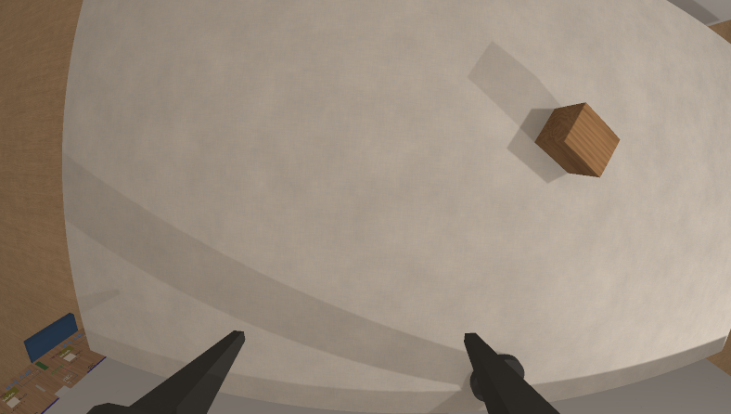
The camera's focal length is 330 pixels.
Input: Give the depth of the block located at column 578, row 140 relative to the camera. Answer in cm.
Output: 32.9cm
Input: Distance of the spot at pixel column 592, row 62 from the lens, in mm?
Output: 384mm
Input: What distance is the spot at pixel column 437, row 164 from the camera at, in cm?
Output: 41.4cm
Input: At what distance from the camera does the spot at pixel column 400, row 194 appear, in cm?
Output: 42.0cm
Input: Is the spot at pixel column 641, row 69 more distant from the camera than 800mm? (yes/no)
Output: no
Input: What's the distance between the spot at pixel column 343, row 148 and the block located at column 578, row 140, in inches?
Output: 11.4in
